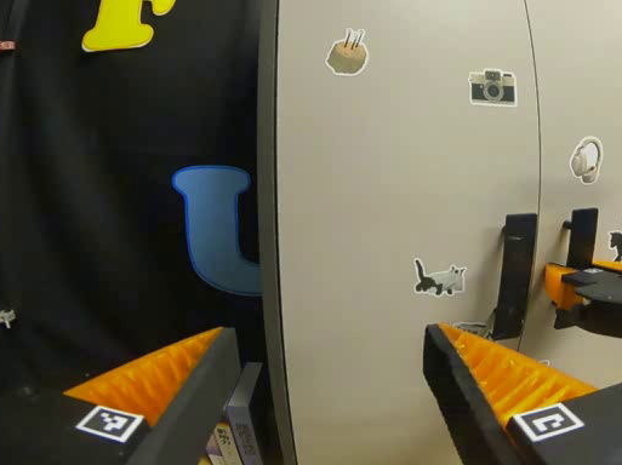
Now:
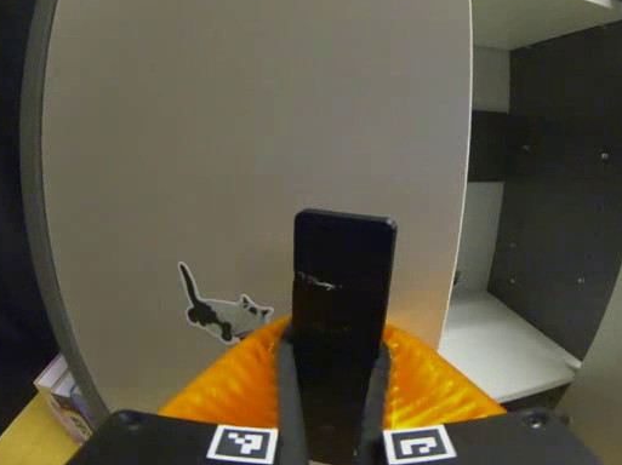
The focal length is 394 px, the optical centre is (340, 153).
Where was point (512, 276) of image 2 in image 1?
hidden
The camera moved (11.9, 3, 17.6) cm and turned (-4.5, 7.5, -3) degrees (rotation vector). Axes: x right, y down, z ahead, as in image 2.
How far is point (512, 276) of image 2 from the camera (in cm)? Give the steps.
In image 1: hidden, so can't triangulate
Depth by eye: about 31.9 cm
